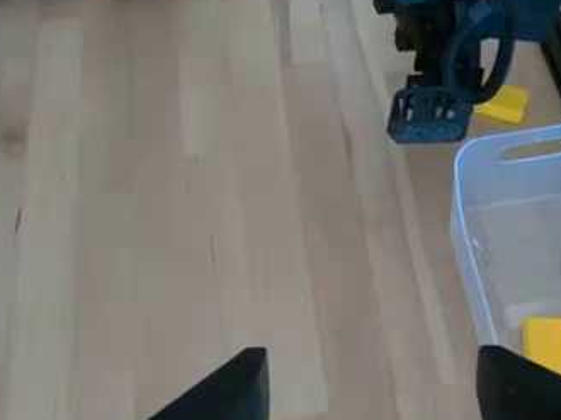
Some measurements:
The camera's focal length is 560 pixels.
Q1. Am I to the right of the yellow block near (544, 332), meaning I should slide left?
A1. No.

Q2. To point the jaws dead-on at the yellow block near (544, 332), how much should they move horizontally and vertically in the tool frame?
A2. Right by 14.2cm, down by 11.3cm.

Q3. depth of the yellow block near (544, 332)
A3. 38.6cm.

